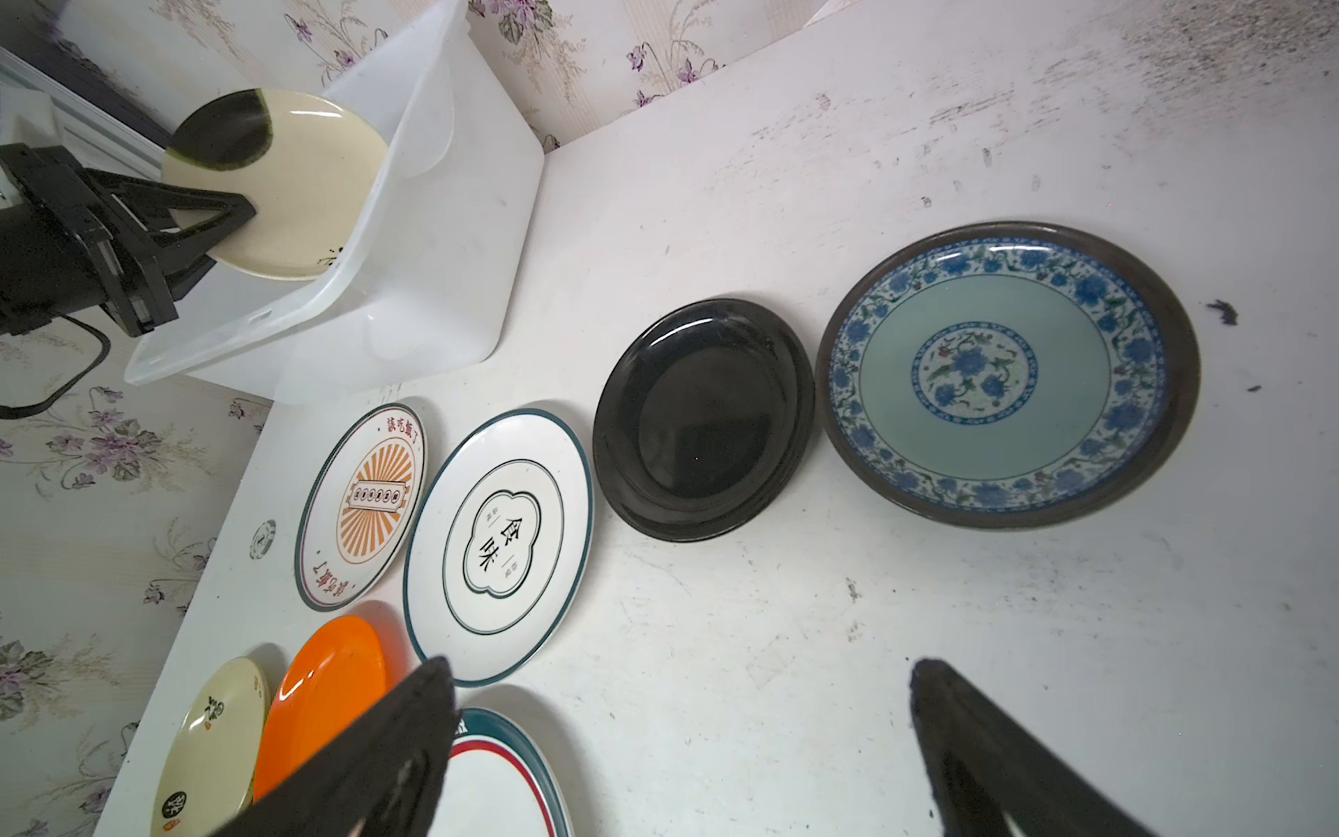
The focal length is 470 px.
**Question:** Looking at this photo directly, which side of the picture is the blue patterned plate seen at <1011, 356> on, left or right? Return JSON.
**Answer:** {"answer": "right"}

**Question:** Is it false that the blue patterned plate seen at <1011, 356> sits left of the photo's centre? Return JSON.
**Answer:** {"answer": "yes"}

